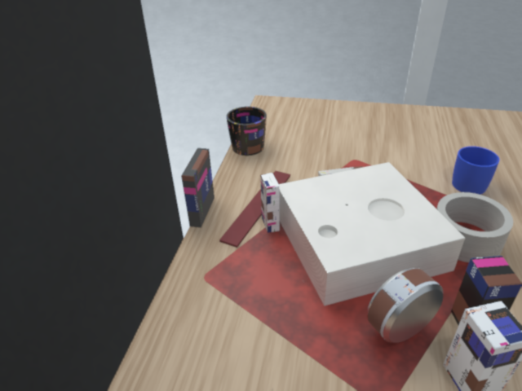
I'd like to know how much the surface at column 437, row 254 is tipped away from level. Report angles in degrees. 90 deg.
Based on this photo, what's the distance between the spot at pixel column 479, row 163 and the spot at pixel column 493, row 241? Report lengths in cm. 21 centimeters.
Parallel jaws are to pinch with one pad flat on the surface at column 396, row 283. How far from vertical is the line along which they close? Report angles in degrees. 21 deg.
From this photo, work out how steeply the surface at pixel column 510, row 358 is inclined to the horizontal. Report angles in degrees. 90 deg.
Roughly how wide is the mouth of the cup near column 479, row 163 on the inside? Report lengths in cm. 6 centimeters.
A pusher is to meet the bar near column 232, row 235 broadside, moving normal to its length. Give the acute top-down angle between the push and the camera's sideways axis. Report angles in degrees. 27 deg.
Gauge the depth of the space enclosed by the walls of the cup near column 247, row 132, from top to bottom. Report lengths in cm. 7 centimeters.
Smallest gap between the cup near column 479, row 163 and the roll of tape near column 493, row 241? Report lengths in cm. 6 centimeters.
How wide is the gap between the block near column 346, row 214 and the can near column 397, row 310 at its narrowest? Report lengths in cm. 3 centimeters.
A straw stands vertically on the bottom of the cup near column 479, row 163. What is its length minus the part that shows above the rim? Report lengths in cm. 5 centimeters.
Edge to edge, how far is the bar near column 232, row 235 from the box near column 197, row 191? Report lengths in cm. 4 centimeters.
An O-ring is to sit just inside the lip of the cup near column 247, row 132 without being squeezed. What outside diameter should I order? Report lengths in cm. 7 centimeters.
